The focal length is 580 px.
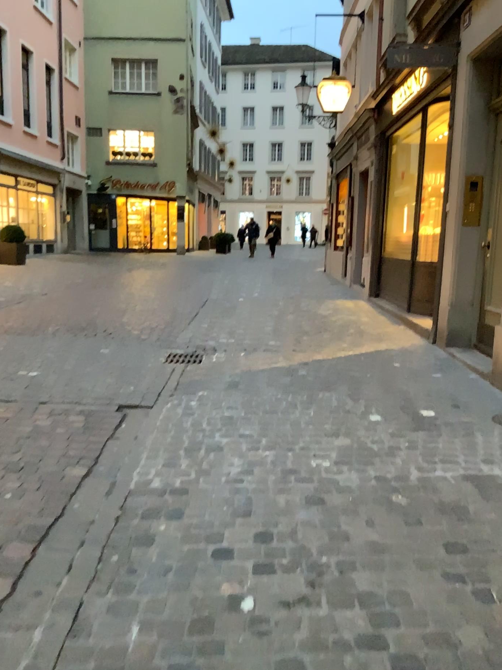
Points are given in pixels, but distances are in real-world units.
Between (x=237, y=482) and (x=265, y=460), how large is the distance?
0.99ft

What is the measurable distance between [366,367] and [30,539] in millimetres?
3120

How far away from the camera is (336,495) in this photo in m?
2.70

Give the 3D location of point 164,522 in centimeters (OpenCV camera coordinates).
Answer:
(-36, 79, 244)

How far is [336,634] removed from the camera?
1.79 meters

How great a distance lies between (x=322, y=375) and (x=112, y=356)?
67.5 inches

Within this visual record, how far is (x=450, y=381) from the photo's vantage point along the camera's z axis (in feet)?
14.7

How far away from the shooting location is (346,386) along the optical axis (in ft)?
14.4

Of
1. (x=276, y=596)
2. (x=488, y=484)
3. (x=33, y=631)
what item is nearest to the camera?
(x=33, y=631)

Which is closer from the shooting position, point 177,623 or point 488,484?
point 177,623

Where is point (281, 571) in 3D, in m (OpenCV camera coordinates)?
(0.11, 0.86, 2.11)

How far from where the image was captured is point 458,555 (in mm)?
2214

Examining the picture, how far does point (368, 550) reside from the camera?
225cm

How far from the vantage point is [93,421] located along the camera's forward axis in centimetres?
357

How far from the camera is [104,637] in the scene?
1.78m

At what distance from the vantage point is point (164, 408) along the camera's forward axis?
3862 millimetres

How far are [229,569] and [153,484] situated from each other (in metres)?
0.78

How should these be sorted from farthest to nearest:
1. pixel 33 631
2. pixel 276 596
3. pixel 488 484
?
1. pixel 488 484
2. pixel 276 596
3. pixel 33 631

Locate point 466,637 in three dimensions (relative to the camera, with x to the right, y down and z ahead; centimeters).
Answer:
(66, 92, 177)

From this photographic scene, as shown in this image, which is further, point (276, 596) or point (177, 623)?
point (276, 596)

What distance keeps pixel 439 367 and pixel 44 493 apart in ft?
10.8

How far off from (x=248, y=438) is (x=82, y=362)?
183 centimetres
